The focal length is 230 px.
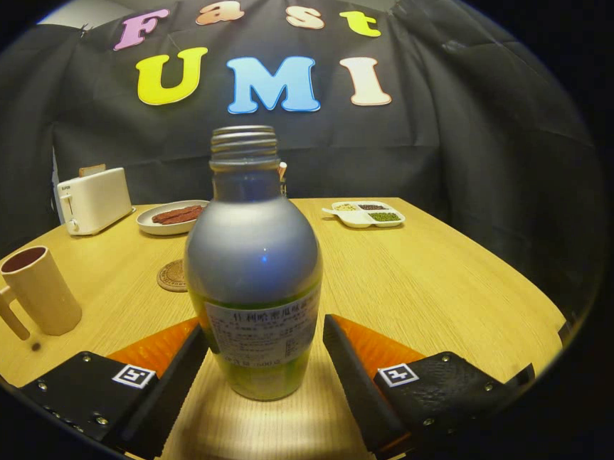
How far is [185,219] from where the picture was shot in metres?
0.478

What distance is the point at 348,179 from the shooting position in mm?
759

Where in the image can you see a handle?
[7, 312]

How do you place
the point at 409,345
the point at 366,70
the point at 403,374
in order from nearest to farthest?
the point at 403,374, the point at 409,345, the point at 366,70

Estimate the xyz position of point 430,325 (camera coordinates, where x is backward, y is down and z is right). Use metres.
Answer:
(-0.206, 0.115, 0.137)

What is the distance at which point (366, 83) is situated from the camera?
643mm

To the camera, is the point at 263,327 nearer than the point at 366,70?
Yes

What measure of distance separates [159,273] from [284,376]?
268 millimetres

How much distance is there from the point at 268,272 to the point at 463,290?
0.974ft

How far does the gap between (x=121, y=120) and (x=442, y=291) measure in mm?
1168

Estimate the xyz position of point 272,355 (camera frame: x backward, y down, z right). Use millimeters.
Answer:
(-101, 73, -15)

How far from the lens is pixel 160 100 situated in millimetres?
630

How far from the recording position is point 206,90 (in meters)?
0.643

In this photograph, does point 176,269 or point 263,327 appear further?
point 176,269

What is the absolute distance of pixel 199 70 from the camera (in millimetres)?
605

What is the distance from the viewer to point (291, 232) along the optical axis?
0.093 metres

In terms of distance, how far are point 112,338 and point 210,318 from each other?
196mm

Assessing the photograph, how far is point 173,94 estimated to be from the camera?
0.629 meters
